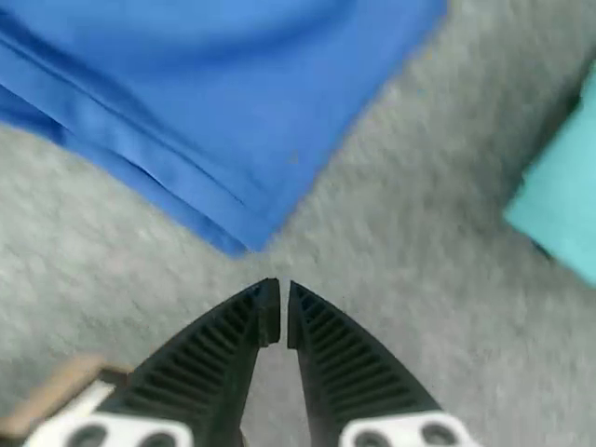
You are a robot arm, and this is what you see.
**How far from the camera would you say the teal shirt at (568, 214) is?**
16.7 centimeters

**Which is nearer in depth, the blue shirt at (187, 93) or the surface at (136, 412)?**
the surface at (136, 412)

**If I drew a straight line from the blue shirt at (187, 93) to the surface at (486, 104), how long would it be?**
13.5 centimeters

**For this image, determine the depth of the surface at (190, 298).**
20.1 centimeters

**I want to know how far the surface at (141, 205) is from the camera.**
19.0 centimeters

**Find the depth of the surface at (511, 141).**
20.1 centimeters

